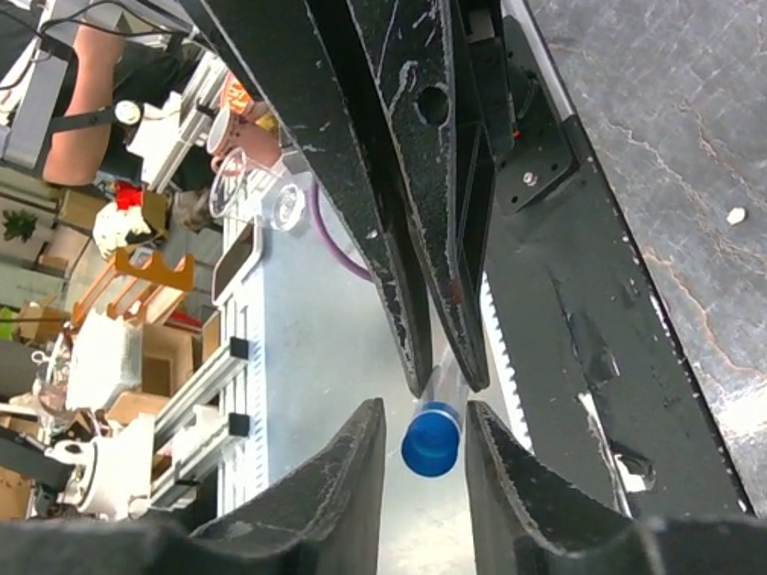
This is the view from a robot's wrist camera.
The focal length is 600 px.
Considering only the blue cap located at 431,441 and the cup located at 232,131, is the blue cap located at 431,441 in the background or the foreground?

the foreground

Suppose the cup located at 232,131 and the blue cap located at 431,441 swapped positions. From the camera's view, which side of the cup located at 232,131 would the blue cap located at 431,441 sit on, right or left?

left

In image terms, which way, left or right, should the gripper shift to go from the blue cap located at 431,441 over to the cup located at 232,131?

left

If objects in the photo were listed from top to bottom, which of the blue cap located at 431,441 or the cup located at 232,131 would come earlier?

the cup

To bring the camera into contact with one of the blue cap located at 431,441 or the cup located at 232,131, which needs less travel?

the blue cap

